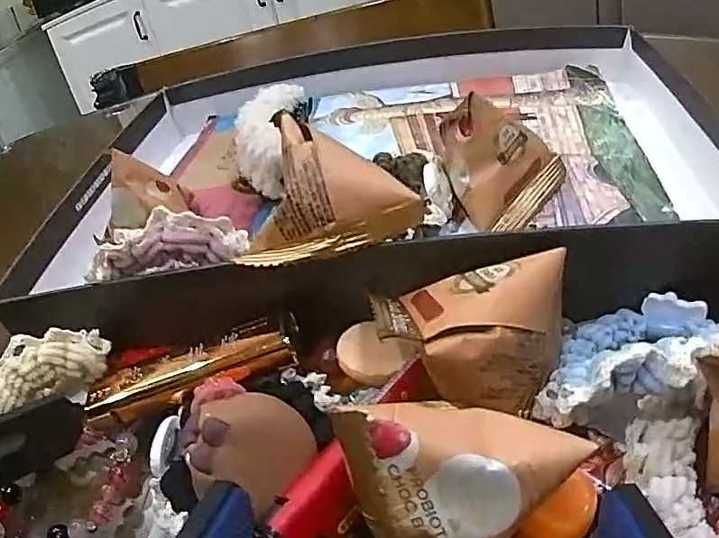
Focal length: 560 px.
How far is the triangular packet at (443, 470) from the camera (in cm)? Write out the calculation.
True size ≈ 4.0 cm
Edge pixels: (370, 405), (513, 533)
Size in pixels = √((513 − 370)² + (533 − 405)²) = 192 px
Distance from the camera = focal length × true size ÷ size in pixels = 560 × 4.0 ÷ 192 = 11.7 cm
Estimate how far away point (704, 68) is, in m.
0.335
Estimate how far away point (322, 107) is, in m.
0.318
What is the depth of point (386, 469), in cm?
10.7
